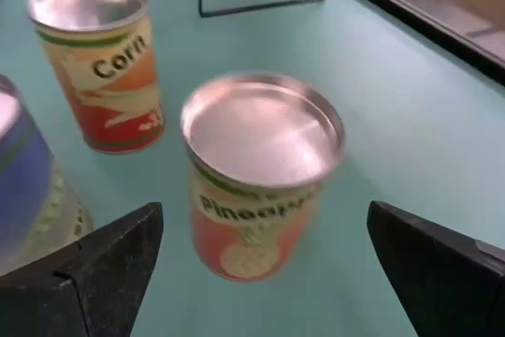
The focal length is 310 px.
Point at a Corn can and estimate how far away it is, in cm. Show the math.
Pixel: (101, 65)
Edges: (58, 79), (156, 63)
Apparent size = √((156 - 58)² + (79 - 63)²) = 99 px
True size ≈ 6.0 cm
Depth = focal length × true size / apparent size = 310 × 6.0 / 99 = 18.8 cm
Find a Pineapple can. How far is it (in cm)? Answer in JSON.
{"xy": [260, 168], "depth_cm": 11.3}
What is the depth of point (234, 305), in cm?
17.3
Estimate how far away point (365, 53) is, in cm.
36.7
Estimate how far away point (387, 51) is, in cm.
37.6
